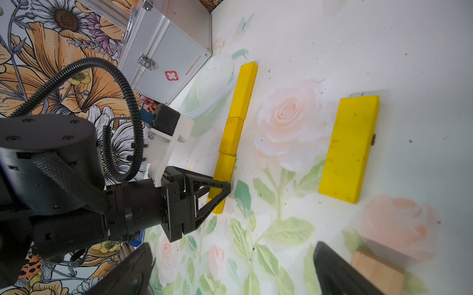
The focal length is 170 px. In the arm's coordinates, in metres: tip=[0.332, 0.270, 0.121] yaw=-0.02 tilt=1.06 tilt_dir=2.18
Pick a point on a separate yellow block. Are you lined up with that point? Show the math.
Separate yellow block: at (232, 132)
Spot straight below the gripper: (314, 233)
Gap right in the picture ≈ -0.111 m
Gap up in the picture ≈ 0.139 m
Picture right, in the arm's axes = (cos(yaw), sin(yaw)) = (cos(-0.02), sin(-0.02)) = (1.000, -0.020)
Picture up, in the arm's axes = (-sin(yaw), cos(yaw)) = (0.020, 1.000)
Move = gap right × picture right + gap up × picture up = -0.111 × (1.000, -0.020) + 0.139 × (0.020, 1.000) = (-0.108, 0.141) m
New position = tip + move = (0.332, 0.270) + (-0.108, 0.141) = (0.224, 0.411) m
Distance to move = √((-0.108)² + 0.141²) = 0.178 m
Lined up (within 0.02 m)? 0.178 ≥ 0.02, so no
